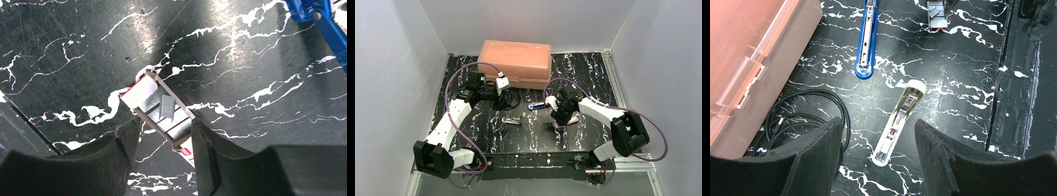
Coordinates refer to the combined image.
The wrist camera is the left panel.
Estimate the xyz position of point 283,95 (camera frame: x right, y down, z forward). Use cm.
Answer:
(9.8, -0.4, 15.7)

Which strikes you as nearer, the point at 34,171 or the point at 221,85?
the point at 34,171

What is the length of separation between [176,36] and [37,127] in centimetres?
18.8

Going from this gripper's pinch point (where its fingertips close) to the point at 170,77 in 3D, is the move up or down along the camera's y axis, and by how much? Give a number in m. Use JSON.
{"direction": "up", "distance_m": 0.037}

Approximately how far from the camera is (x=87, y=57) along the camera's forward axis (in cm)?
15.6

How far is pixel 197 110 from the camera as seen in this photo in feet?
0.564

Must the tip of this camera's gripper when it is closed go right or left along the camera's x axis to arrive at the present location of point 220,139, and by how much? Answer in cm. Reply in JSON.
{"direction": "right", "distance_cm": 3.3}

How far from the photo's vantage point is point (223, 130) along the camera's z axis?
18.1cm

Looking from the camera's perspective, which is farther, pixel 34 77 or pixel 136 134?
pixel 34 77

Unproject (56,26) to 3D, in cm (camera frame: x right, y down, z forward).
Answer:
(-9.8, -6.1, 14.6)

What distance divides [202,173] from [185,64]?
0.299 feet

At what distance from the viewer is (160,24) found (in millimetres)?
138

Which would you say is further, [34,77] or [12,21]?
[34,77]

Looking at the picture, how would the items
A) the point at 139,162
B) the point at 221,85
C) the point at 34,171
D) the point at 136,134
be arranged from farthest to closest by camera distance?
the point at 139,162 > the point at 221,85 > the point at 136,134 > the point at 34,171

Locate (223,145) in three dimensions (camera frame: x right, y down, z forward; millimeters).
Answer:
(23, 22, 84)

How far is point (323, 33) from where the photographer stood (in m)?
0.112

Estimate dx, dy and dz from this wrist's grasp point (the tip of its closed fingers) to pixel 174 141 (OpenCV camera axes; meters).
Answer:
(0.009, 0.025, 0.030)

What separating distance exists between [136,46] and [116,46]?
18 mm

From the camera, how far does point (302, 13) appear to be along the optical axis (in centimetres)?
11.9

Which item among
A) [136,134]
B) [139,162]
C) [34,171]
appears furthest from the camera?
[139,162]

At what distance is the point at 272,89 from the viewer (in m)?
0.155

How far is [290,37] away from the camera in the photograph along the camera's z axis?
13.4 centimetres

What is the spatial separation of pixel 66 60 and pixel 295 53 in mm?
196

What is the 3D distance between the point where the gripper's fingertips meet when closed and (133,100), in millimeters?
33

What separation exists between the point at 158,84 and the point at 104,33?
0.061 metres

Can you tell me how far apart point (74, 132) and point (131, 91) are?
0.099 metres

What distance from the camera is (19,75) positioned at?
0.171m
